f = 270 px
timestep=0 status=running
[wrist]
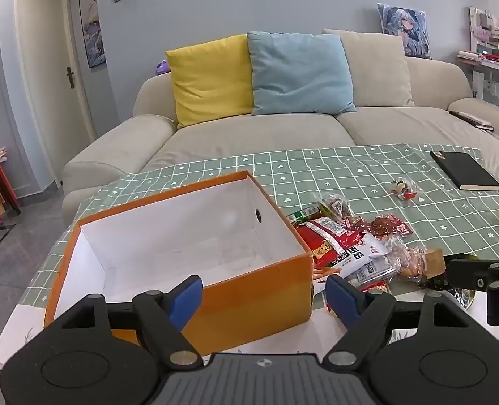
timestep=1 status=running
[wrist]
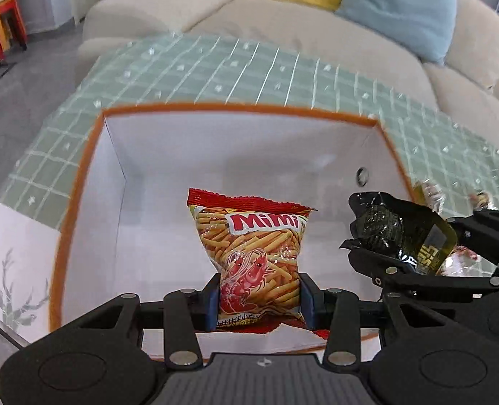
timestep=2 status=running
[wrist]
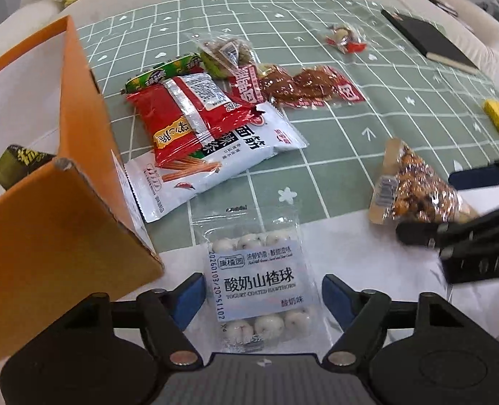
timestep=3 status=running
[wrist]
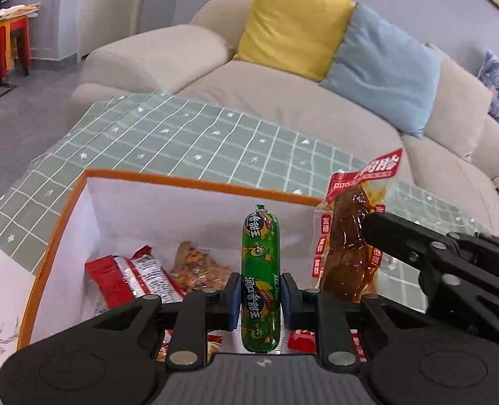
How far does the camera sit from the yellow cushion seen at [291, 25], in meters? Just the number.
0.866
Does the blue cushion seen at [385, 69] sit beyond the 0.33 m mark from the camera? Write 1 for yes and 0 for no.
1
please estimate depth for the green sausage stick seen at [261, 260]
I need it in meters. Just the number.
0.145
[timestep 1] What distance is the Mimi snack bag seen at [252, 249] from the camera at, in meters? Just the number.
0.132
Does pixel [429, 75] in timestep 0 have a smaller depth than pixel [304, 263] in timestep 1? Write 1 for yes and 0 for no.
0
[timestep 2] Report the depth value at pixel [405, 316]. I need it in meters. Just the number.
0.078
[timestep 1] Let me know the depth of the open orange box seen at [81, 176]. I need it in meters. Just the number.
0.189
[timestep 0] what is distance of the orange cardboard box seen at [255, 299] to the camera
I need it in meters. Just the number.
0.252
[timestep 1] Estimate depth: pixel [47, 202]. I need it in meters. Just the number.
0.284
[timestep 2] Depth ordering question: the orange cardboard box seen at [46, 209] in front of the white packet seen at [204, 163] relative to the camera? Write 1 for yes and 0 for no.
1
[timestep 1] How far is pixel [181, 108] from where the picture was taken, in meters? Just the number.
0.238
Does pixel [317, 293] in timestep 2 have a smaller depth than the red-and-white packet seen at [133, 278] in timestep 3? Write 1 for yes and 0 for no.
1
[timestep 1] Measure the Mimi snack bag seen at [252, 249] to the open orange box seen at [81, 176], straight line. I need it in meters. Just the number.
0.156
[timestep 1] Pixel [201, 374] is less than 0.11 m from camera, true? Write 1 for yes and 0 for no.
1
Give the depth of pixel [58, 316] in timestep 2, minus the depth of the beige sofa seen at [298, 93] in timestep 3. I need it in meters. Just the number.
-0.680
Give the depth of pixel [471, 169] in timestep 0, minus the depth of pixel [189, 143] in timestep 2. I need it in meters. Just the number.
0.336
